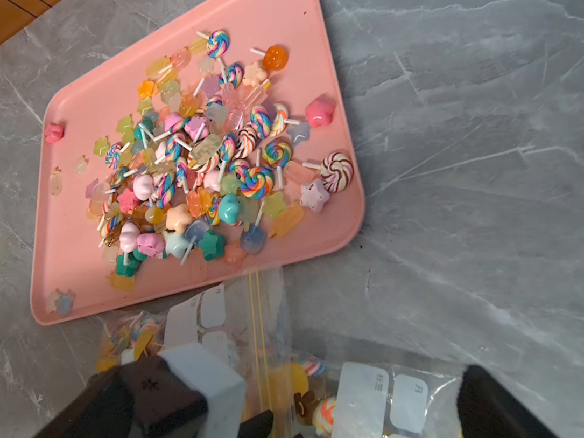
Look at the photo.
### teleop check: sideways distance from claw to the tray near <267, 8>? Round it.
My estimate is 3 centimetres left.

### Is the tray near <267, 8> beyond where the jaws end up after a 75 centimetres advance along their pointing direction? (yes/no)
No

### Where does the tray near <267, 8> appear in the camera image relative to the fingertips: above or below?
The tray near <267, 8> appears above the fingertips in the camera image.

